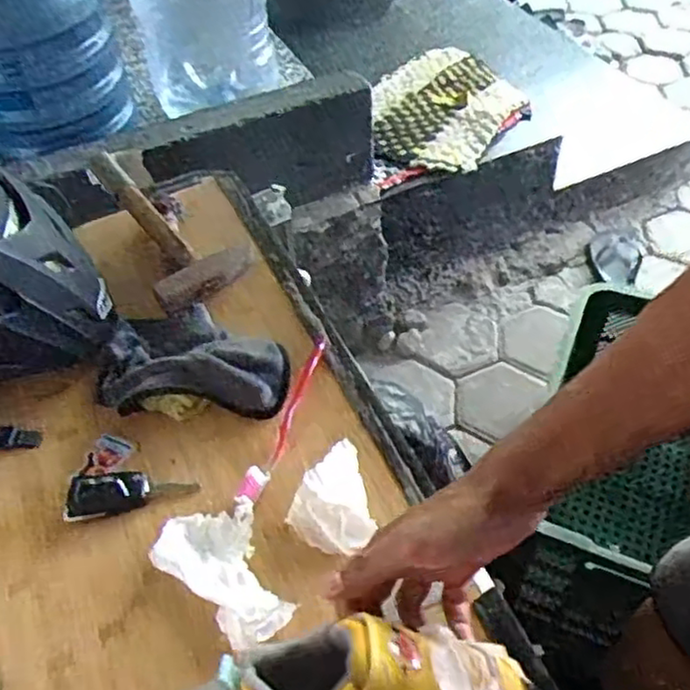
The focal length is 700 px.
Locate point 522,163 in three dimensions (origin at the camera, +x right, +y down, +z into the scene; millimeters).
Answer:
(414, -424, 1631)

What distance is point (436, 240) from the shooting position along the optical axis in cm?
167.2

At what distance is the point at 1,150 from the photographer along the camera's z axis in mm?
1136

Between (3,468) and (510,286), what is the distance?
1.32 m

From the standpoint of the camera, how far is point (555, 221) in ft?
5.88

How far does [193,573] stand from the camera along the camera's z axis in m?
0.55

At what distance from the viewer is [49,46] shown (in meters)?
1.06

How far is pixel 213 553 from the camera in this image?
56.3 centimetres

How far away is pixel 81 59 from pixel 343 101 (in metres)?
0.42

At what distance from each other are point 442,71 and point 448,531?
1.62 meters

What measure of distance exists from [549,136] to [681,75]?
107.7 cm

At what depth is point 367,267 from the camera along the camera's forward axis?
1.44 meters

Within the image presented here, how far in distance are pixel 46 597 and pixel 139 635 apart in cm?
8.9

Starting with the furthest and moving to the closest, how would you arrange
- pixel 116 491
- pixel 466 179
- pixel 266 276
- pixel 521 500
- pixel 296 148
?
pixel 466 179
pixel 296 148
pixel 266 276
pixel 116 491
pixel 521 500

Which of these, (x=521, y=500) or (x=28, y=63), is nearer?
(x=521, y=500)

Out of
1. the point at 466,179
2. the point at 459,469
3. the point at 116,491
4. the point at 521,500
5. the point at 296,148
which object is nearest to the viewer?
the point at 521,500

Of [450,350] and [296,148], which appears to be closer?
[296,148]

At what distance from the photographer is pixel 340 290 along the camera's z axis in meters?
1.46

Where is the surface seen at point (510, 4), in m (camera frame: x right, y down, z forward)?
(0.609, -1.249, 2.568)

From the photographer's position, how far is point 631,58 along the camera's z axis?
2457mm

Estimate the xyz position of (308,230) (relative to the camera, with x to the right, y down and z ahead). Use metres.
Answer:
(-0.068, -0.213, 1.301)

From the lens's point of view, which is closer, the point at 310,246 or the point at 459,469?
the point at 459,469

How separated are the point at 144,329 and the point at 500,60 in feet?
5.64
